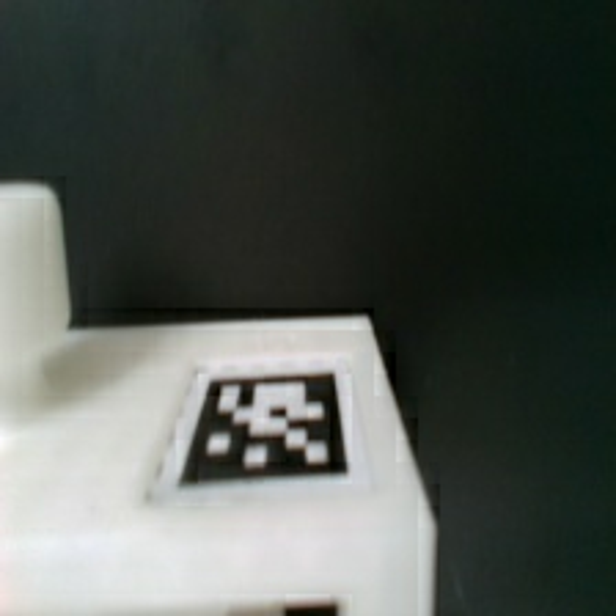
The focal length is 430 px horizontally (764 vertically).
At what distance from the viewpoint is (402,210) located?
0.087 metres

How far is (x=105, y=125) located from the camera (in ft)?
0.265

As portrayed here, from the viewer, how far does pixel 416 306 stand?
90 mm

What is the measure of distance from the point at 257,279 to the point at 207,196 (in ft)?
0.043

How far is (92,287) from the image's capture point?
8.5cm

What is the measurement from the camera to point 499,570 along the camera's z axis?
102 millimetres

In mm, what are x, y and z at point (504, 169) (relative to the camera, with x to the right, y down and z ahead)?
(38, -15, 87)

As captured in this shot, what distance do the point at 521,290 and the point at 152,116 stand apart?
76 millimetres

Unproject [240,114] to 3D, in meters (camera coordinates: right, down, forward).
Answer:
(-0.014, -0.020, 0.082)

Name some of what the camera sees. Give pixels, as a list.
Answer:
- knob (23, 262)

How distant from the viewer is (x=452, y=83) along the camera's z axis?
8.4cm

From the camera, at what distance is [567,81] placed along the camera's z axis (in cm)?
8.5

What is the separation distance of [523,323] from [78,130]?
0.091 metres

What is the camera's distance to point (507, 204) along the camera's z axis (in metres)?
0.088
